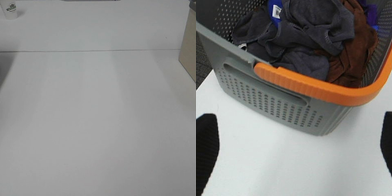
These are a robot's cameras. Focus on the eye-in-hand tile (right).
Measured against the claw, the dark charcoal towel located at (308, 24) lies right.
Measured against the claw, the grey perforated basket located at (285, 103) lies left.
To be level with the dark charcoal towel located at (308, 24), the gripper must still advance 34 centimeters.
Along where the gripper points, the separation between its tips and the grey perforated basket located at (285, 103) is 20 centimeters.
